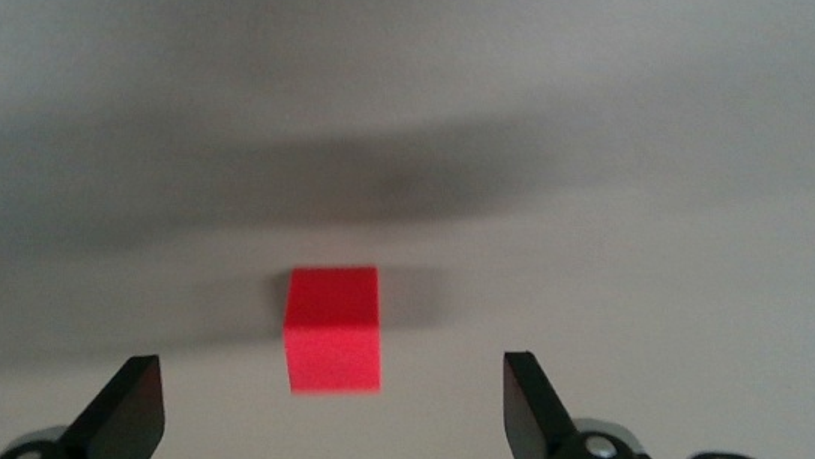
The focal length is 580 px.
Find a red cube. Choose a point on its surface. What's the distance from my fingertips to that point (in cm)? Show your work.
Where the fingertips would meet: pixel (334, 362), depth ~ 16.4 cm
Red cube: pixel (330, 329), depth ~ 21.2 cm
Ahead = object depth - fingertip depth = 21.2 - 16.4 = 4.8 cm
Right of the fingertips ~ -0.5 cm
Down from the fingertips ~ 0.5 cm
Total distance = sqrt(ahead**2 + right**2 + down**2) = sqrt(4.8**2 + (-0.5)**2 + 0.5**2) = 4.9 cm
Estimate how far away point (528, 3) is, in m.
0.186
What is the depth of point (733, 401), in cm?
27.8
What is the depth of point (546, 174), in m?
0.216
